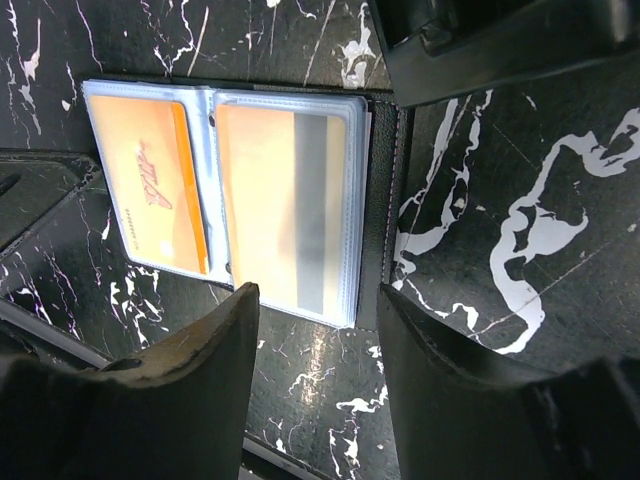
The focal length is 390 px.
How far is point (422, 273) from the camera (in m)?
0.157
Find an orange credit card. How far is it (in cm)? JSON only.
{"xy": [143, 134], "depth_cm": 17.8}
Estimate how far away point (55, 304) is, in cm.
31.1
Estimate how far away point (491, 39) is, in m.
0.061
